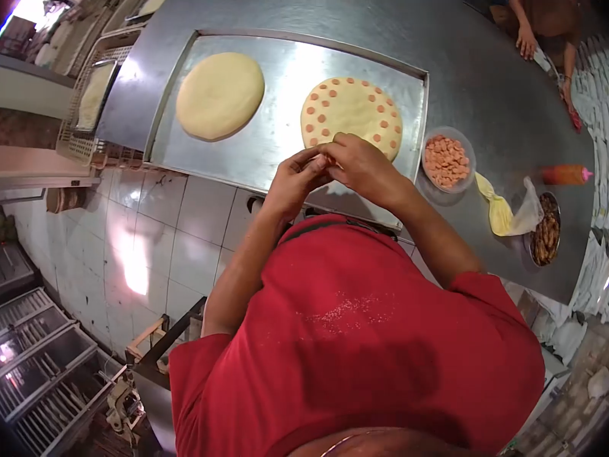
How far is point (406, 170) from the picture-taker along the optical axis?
1.723ft

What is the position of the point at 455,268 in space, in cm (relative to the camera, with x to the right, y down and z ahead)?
(25.3, 6.8, 33.2)

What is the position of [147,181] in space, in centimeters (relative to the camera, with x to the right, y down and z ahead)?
(-116.8, -34.3, 143.6)

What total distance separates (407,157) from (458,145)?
15.6 centimetres

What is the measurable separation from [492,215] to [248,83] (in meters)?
0.75

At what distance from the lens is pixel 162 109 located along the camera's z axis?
51.4cm

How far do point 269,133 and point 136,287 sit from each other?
70.61 inches

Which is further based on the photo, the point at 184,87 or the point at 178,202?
the point at 178,202

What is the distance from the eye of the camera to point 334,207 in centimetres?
53.3

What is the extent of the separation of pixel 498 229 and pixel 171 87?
1.04m

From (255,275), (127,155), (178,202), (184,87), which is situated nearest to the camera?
(255,275)

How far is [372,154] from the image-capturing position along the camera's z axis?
33.6cm

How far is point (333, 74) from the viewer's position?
0.50m

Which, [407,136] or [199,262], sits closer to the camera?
[407,136]

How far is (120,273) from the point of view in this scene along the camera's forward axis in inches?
59.67

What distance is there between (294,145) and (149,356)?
111.4cm

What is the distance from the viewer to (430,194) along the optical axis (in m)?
0.54

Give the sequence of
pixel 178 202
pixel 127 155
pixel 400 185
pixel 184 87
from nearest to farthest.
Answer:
pixel 400 185 → pixel 184 87 → pixel 127 155 → pixel 178 202

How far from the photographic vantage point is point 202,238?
1459mm

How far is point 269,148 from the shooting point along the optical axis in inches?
21.14

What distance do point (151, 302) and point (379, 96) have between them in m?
2.07

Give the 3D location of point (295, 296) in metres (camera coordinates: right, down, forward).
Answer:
(-0.011, 0.079, 0.268)
